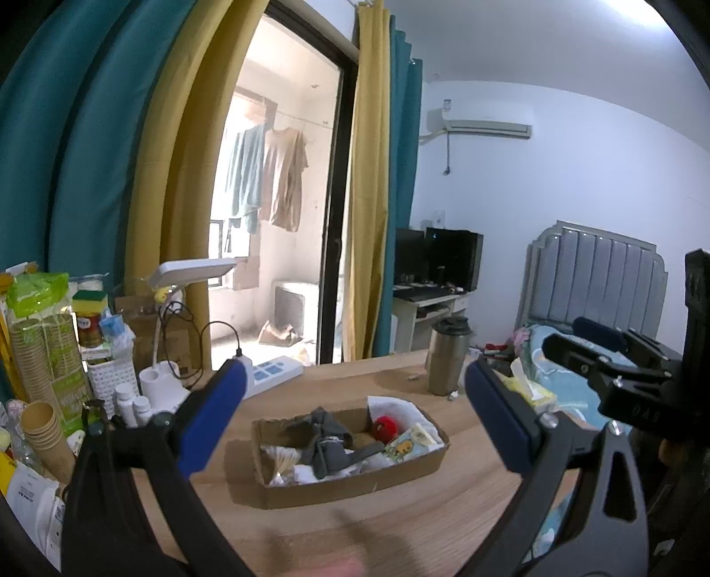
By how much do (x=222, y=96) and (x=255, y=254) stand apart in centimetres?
218.5

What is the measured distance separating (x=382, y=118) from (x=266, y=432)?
1308 mm

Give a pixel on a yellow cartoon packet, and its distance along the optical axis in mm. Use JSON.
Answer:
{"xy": [405, 444], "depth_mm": 336}

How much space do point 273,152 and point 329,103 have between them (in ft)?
1.759

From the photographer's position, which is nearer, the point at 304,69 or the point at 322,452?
the point at 322,452

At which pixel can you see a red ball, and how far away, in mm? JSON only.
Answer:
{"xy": [384, 427], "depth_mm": 363}

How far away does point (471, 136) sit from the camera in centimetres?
199.6

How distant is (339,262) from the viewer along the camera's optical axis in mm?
1461

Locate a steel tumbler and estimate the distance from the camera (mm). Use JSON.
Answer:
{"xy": [447, 355], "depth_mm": 528}

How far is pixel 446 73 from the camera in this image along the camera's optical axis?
1.879 meters

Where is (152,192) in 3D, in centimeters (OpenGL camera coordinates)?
(-46.0, 21.6, -47.0)

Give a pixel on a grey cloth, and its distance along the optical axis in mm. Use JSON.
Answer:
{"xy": [326, 437], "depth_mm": 319}

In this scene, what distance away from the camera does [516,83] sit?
164.6 cm

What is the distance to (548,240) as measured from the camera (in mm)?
1751

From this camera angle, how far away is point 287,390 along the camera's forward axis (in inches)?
21.46

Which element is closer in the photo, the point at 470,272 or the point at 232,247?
the point at 470,272

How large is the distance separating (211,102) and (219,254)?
2.109 m

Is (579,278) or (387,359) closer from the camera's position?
(387,359)

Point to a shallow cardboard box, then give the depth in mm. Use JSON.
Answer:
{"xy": [346, 486], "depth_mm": 264}

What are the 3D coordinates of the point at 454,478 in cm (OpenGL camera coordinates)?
(15.2, -28.9, -31.4)

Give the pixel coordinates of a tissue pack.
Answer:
(530, 386)

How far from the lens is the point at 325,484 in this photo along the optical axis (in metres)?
0.249

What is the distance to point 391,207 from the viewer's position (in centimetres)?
127.8
